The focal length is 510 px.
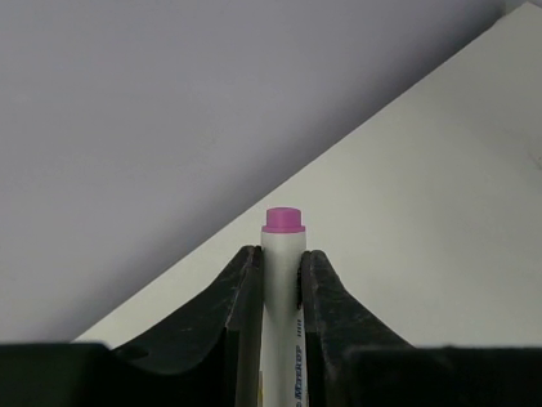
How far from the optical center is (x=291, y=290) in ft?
0.481

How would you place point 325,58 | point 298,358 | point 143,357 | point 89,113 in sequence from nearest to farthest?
1. point 143,357
2. point 298,358
3. point 89,113
4. point 325,58

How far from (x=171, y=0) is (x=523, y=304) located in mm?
284

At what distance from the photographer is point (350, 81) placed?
0.427 meters

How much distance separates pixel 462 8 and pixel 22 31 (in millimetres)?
361

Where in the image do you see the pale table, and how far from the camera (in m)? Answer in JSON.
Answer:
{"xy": [506, 183], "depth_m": 0.354}

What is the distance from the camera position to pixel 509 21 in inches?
17.41

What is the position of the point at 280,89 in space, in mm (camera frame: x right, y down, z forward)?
(7, -88, 391)

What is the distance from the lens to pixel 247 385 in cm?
9.9

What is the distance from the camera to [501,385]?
31 mm

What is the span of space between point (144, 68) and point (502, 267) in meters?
0.264

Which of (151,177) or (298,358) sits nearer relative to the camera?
(298,358)

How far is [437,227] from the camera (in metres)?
0.352

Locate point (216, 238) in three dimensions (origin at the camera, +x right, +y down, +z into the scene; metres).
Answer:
(-0.043, 0.029, 0.414)

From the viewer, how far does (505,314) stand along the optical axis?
0.303 m

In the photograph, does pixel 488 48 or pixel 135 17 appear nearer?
pixel 135 17

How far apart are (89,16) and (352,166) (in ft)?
0.722

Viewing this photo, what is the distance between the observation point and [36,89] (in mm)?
296

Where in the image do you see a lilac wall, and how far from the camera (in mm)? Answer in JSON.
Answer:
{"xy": [146, 54], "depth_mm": 318}
